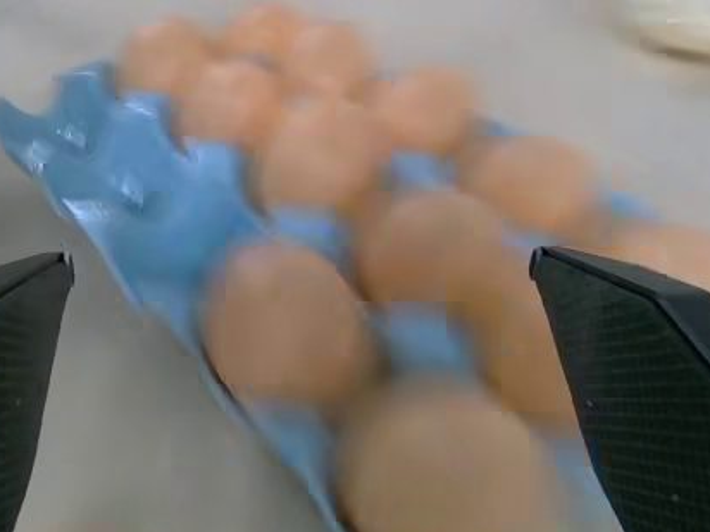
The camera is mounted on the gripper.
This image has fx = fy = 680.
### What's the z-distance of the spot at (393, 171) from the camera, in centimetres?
22.6

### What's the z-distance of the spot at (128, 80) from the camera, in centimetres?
25.4

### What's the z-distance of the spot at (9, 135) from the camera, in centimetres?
23.2

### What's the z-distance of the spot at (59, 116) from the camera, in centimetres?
24.8

